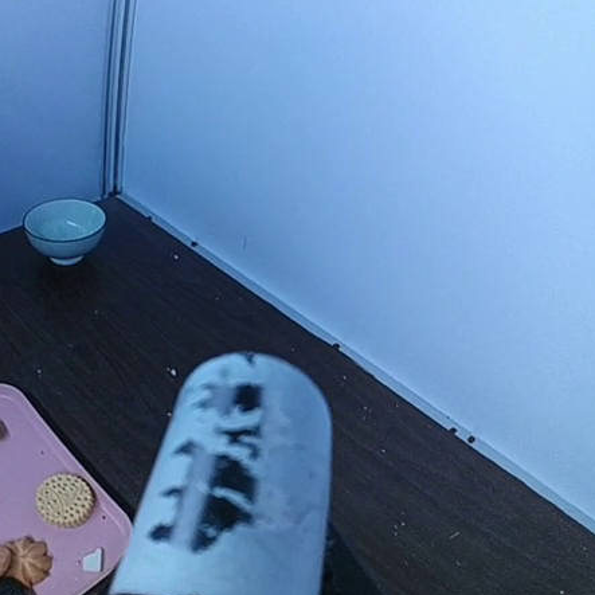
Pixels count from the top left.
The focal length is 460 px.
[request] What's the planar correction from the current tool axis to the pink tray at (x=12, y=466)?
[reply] left by 19.4 cm and down by 19.6 cm
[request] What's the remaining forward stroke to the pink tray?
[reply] about 19.0 cm
